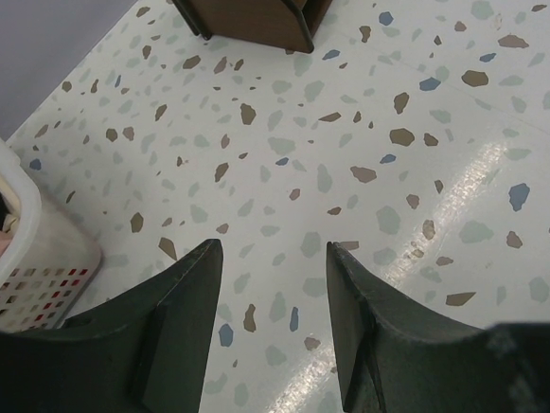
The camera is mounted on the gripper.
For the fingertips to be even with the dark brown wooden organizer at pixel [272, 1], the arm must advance 22.6 cm.
